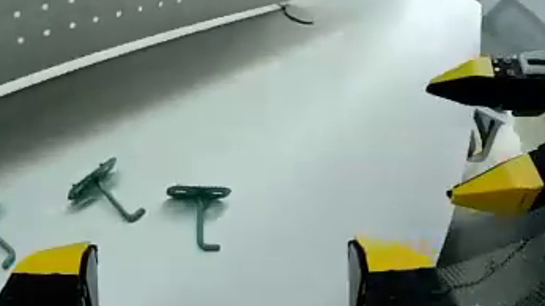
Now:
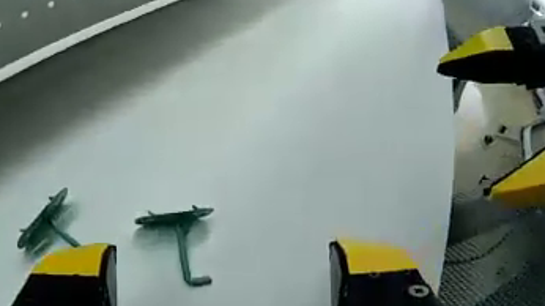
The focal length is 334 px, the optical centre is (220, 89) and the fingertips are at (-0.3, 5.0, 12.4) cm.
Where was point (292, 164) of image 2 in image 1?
[307, 168]
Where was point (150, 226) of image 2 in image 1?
[177, 197]
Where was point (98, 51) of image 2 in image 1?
[148, 60]
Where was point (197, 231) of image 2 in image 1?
[215, 207]
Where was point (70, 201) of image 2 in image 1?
[116, 169]
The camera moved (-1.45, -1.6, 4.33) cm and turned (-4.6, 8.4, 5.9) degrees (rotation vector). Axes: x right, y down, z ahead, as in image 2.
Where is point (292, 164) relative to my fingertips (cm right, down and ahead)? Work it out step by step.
Match in image 1: (307, 168)
Lens distortion: too large to triangulate
Depth ≈ 23.9 cm
Right of the camera ≈ 5.3 cm
Down from the camera ≈ 5.6 cm
From the fingertips = (right, down, depth) - fingertips = (5.3, 5.6, 23.9) - (-0.3, 5.0, 12.4) = (5.6, 0.6, 11.5) cm
Between the fingers? no
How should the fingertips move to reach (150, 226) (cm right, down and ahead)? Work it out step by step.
Match in image 1: (177, 197)
Lens distortion: too large to triangulate
Depth ≈ 17.9 cm
Right of the camera ≈ -4.0 cm
Down from the camera ≈ 7.9 cm
From the fingertips = (right, down, depth) - fingertips = (-4.0, 7.9, 17.9) - (-0.3, 5.0, 12.4) = (-3.7, 2.9, 5.5) cm
Between the fingers? no
